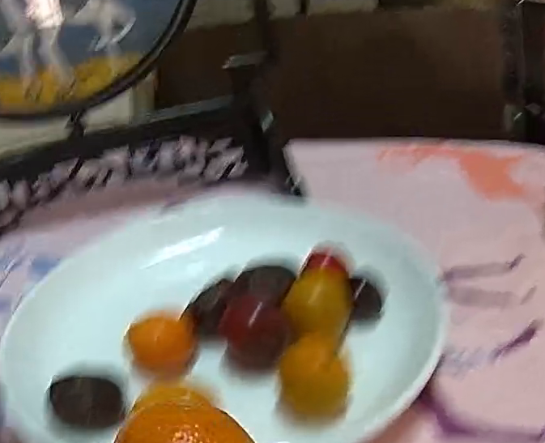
The spot at pixel x=253, y=2 closer than the spot at pixel x=422, y=31? (yes/no)
Yes.
does the spot at pixel x=240, y=144 sit closer to the lens than the spot at pixel x=325, y=80 does
(yes/no)
Yes.
checking depth order, the spot at pixel x=343, y=265 or the spot at pixel x=232, y=387 nearer the camera?
The spot at pixel x=232, y=387.
In the actual world, the spot at pixel x=351, y=184 is how far from the spot at pixel x=422, y=31, in m?
0.712 m.
I need to know: is the spot at pixel x=351, y=184 over 0.9 m from the camera? (yes/no)
No.
What is the Euclidean distance between the spot at pixel x=232, y=387 and the spot at pixel x=240, y=144, in m?
0.305 m.
How far from the spot at pixel x=253, y=2 is the spot at pixel x=343, y=265, in m?
0.282 m.
